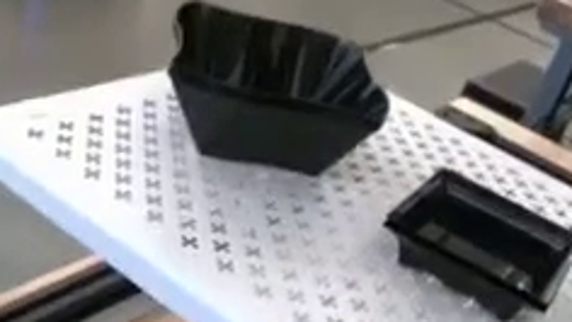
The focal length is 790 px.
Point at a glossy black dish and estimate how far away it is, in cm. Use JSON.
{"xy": [306, 69], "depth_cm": 36.5}
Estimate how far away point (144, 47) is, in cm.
294.5
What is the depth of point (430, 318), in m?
0.26
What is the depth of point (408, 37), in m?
3.60
